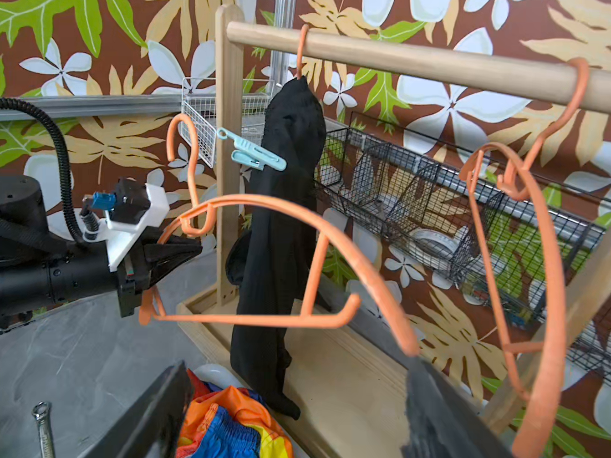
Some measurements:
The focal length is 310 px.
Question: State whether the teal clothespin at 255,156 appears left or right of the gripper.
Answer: Left

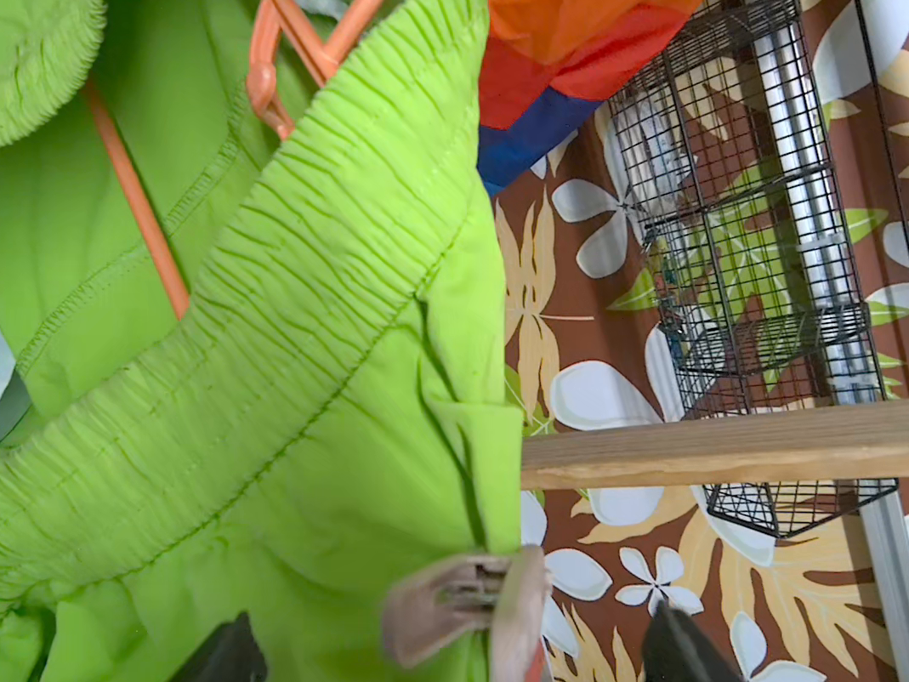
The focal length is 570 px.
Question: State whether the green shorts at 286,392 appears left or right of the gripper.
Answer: Left

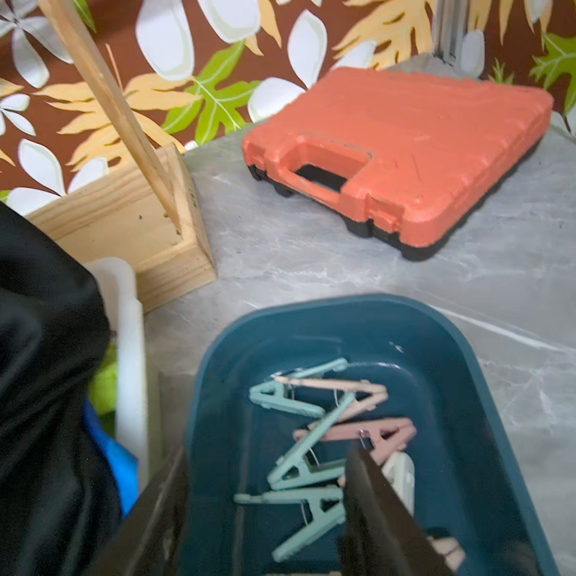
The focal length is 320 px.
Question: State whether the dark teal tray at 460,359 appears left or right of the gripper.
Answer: Right

